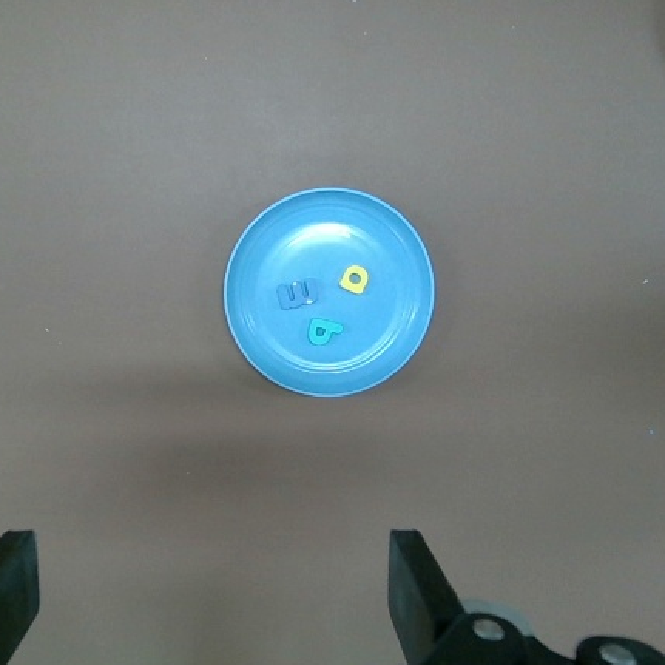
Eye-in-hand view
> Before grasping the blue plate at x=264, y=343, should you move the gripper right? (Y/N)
Y
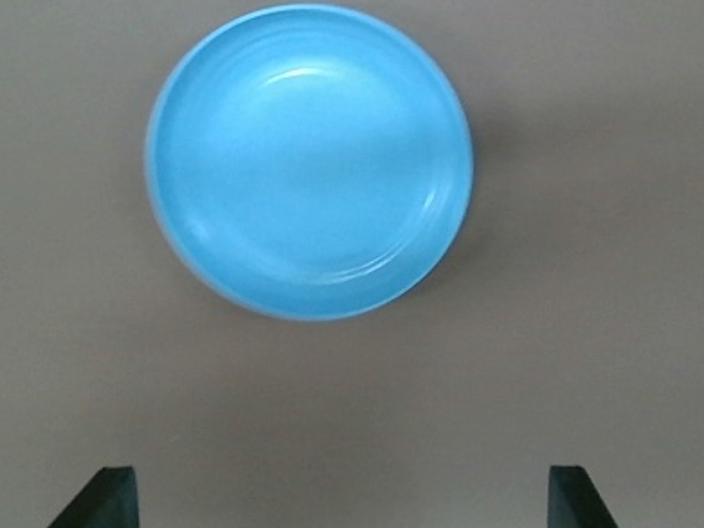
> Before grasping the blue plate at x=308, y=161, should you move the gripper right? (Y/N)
N
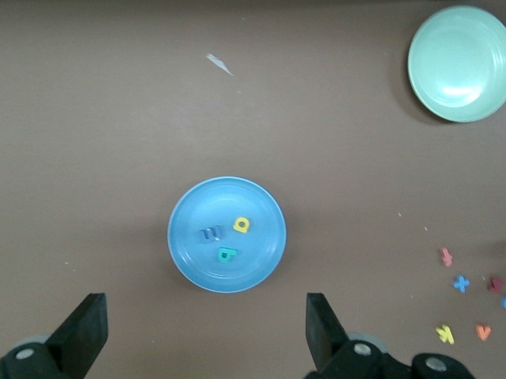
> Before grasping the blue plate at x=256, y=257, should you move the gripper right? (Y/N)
Y
